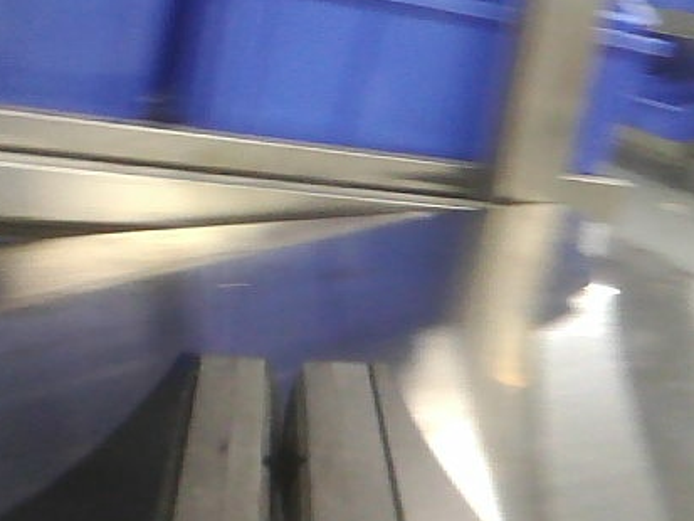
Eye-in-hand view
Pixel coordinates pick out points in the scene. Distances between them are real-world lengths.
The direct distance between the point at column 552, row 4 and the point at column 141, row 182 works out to forty centimetres.
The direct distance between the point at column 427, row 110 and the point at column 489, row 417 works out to forty-four centimetres.
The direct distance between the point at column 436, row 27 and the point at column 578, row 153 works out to twenty-one centimetres.
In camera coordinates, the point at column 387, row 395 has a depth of eleven centimetres.
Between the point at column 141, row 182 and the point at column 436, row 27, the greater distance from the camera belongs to the point at column 436, row 27.
